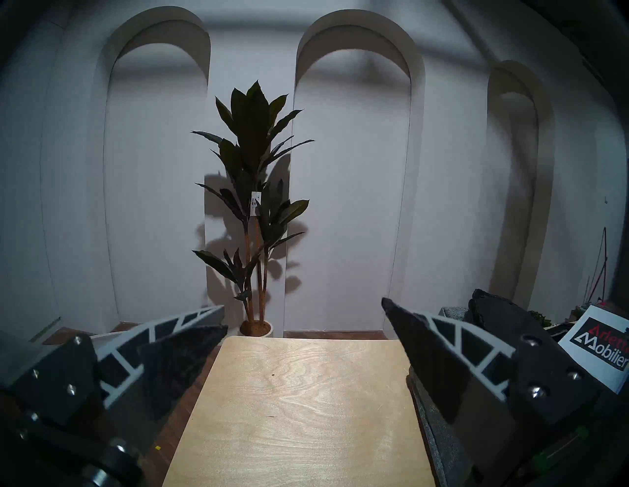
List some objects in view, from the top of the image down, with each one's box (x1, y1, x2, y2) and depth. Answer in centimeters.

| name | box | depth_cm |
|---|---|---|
| green potted plant | [192, 81, 313, 336] | 127.2 |
| white printed sign | [250, 191, 261, 216] | 123.0 |

